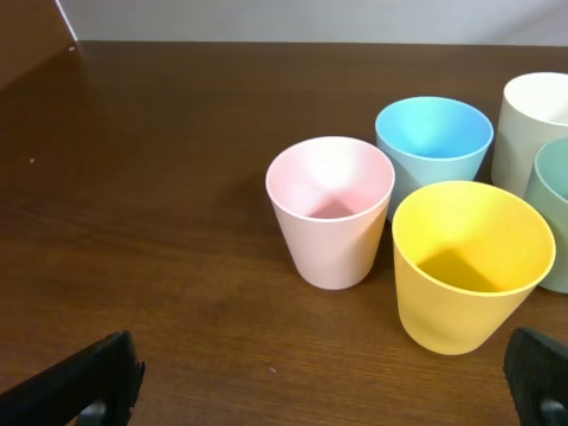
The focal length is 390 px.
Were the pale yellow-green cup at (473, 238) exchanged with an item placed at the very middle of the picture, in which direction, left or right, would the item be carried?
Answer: right
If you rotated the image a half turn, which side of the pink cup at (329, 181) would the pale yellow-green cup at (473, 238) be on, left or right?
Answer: left
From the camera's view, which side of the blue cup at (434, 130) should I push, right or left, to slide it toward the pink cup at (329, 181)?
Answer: right
